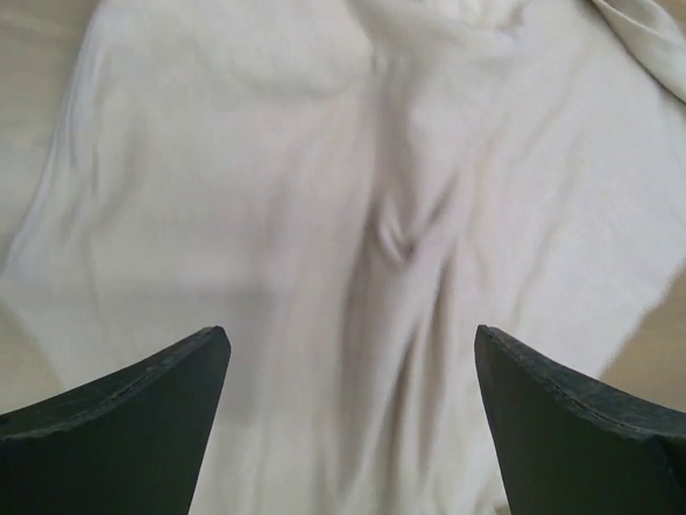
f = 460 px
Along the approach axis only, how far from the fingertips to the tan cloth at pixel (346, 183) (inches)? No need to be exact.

Roughly 5 inches ahead of the tips.

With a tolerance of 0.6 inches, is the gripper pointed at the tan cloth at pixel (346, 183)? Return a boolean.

False

